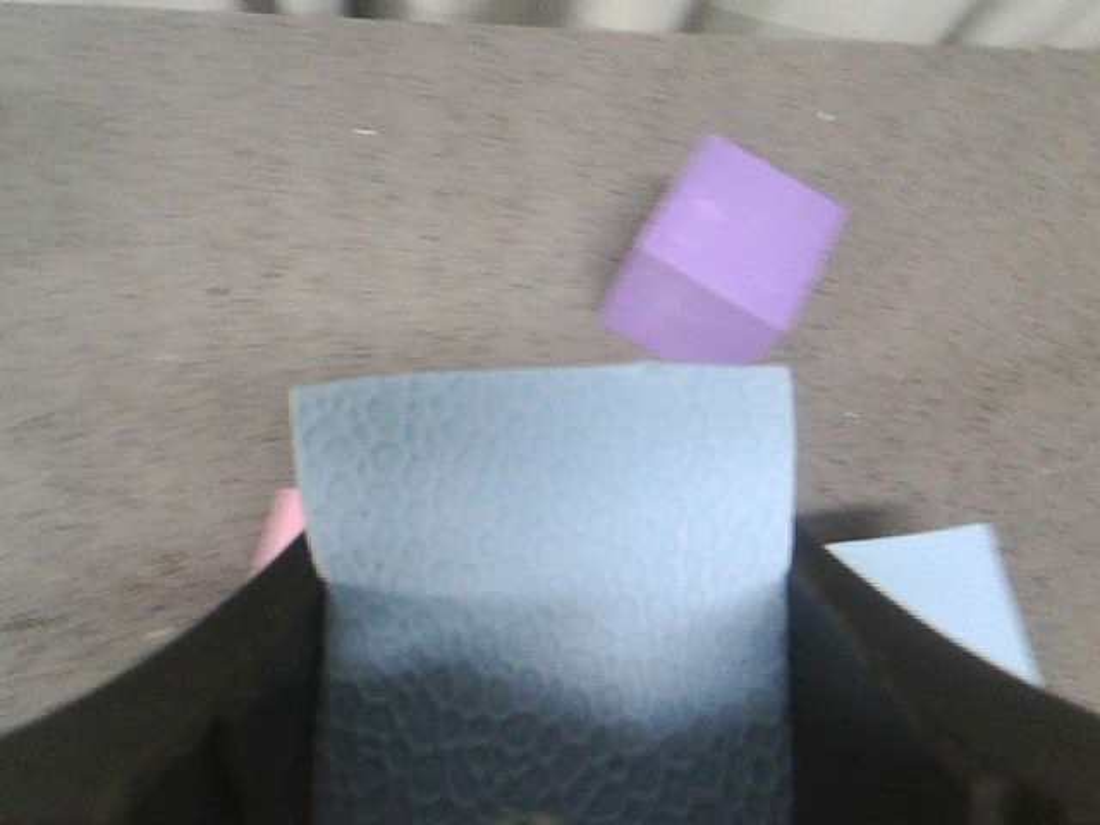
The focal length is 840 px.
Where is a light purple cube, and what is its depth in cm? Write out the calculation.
Pixel: (724, 267)
Opposite edges: (648, 222), (800, 309)
Apparent size = sqrt((800 - 648)^2 + (309 - 222)^2) = 175 px
Actual size ≈ 6.0 cm
Depth = focal length * actual size / apparent size = 840 * 6.0 / 175 = 28.8 cm
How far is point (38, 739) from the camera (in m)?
0.066
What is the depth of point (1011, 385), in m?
0.371
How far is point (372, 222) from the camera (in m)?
0.341
